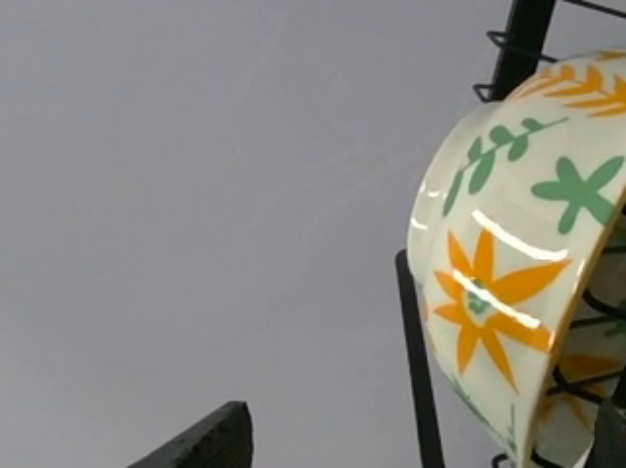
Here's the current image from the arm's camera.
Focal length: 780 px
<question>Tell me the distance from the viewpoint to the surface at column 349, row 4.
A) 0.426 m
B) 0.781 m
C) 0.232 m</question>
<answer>A</answer>
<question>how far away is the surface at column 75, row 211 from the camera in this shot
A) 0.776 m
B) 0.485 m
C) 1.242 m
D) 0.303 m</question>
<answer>B</answer>
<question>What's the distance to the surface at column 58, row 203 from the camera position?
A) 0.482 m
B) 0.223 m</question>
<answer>A</answer>
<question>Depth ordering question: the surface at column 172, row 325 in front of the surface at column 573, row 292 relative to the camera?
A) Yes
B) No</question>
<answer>B</answer>
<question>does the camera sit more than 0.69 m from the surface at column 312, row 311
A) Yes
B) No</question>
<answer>B</answer>
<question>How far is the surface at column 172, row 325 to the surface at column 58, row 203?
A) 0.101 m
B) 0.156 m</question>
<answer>A</answer>
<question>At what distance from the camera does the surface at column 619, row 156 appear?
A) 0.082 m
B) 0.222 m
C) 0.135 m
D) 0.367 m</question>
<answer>C</answer>
